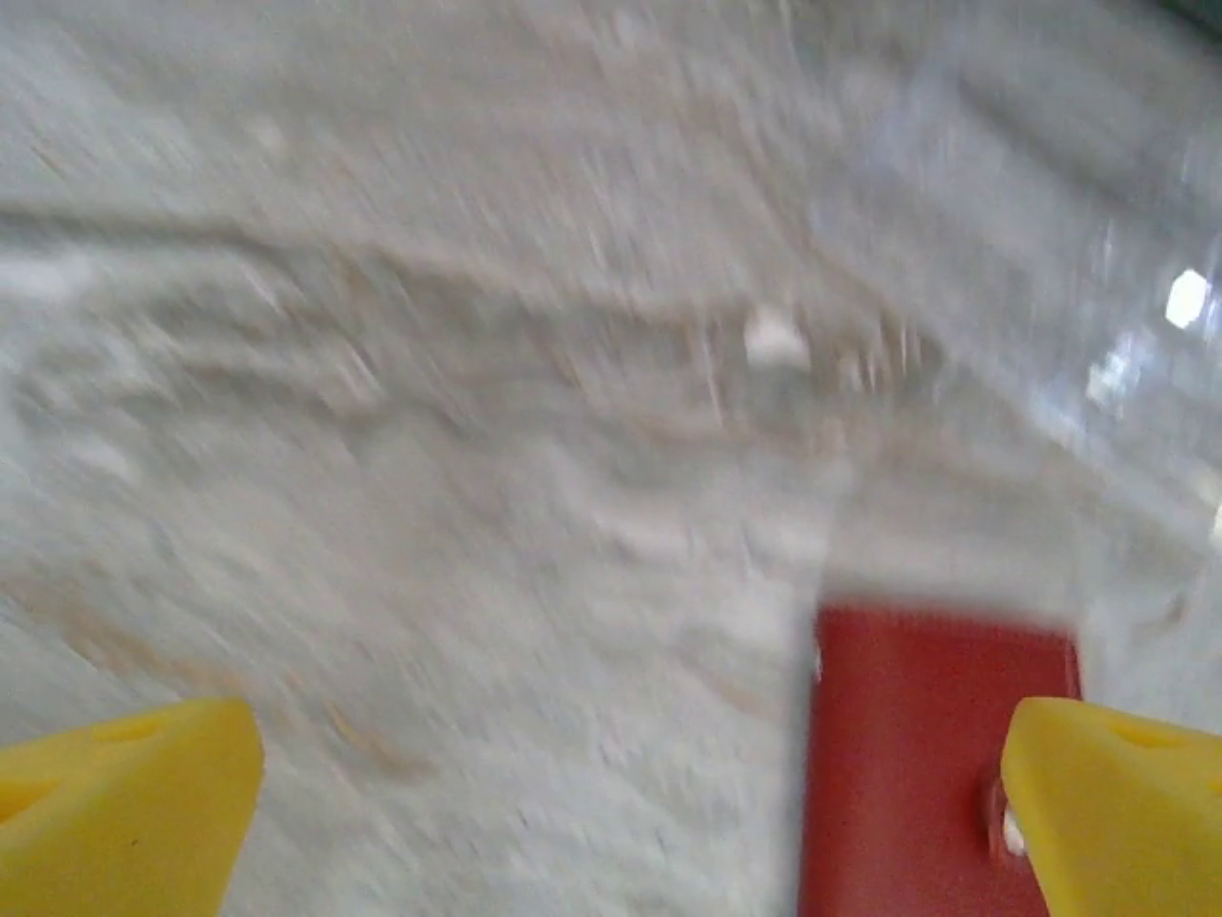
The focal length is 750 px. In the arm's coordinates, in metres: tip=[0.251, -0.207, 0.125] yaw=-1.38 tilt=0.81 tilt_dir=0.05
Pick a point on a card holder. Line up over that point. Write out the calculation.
Card holder: pixel (919, 692)
Going straight down, the gripper lands at: (568, 740)
Offset right in the image ≈ 0.093 m
Offset up in the image ≈ 0.013 m
Image right, in the arm's axes = (cos(yaw), sin(yaw)) = (cos(-1.38), sin(-1.38)) = (0.190, -0.982)
Image up, in the arm's axes = (-sin(yaw), cos(yaw)) = (0.982, 0.190)
Move = offset right * image right + offset up * image up = 0.093 * (0.190, -0.982) + 0.013 * (0.982, 0.190) = (0.030, -0.089) m
New position = tip + move = (0.251, -0.207) + (0.030, -0.089) = (0.281, -0.296) m
Distance to move = sqrt(0.030^2 + (-0.089)^2) = 0.094 m
Lined up already (within 0.02 m)? 0.094 >= 0.02, so no
